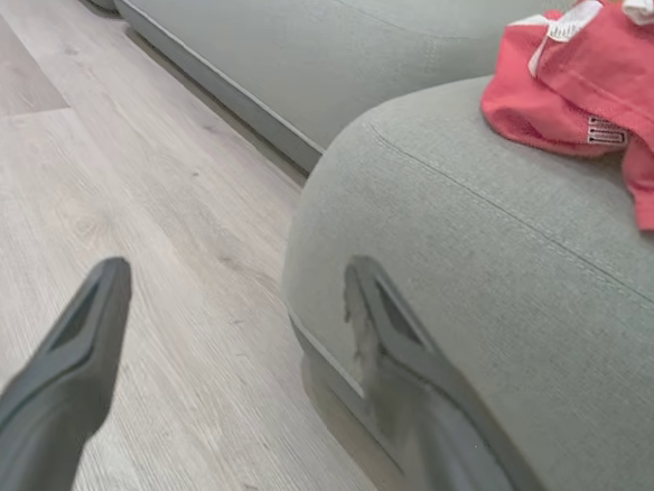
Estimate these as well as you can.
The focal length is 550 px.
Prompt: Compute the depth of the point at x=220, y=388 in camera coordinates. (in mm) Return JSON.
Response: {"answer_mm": 639}

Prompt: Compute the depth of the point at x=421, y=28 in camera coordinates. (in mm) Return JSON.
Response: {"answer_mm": 748}

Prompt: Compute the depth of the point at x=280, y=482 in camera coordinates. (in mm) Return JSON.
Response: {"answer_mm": 567}

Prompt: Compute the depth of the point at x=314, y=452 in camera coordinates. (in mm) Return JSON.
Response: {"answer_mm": 604}

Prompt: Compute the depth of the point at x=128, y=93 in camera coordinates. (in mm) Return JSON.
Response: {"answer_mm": 1203}

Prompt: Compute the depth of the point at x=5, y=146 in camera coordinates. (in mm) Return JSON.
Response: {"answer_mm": 937}

